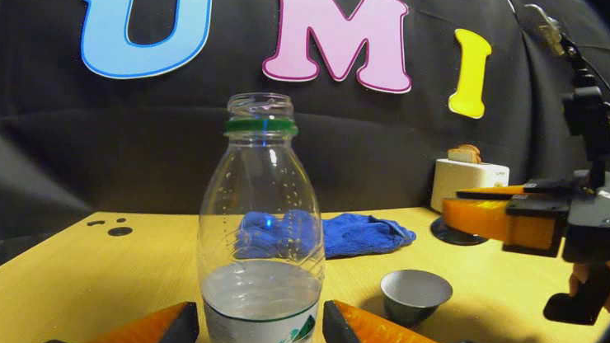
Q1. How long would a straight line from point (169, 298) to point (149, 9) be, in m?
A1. Approximately 0.577m.

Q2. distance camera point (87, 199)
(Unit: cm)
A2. Approximately 46.6cm.

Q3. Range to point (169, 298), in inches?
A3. Approximately 10.0in.

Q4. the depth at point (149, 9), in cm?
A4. Approximately 36.7cm.

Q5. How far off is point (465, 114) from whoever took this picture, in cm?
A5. Approximately 64.2cm.

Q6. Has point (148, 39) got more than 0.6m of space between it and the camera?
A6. Nope.

